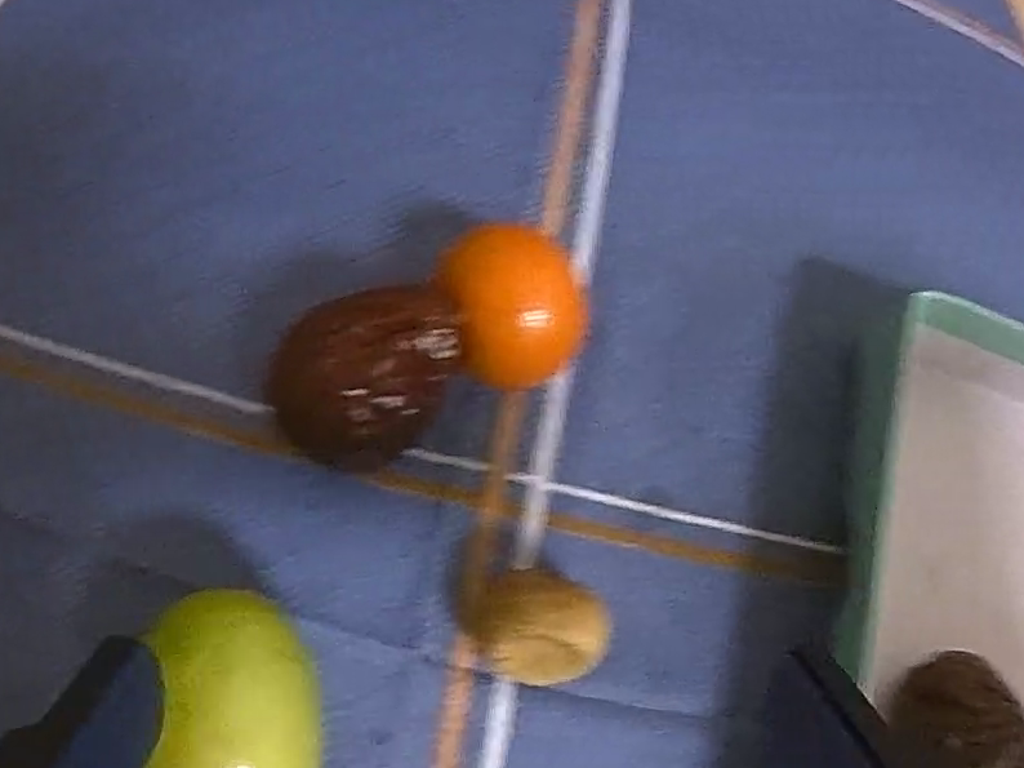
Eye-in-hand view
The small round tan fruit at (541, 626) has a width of 0.028 metres.
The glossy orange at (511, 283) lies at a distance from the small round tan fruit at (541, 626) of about 0.068 metres.
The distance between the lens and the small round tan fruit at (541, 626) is 0.146 metres.
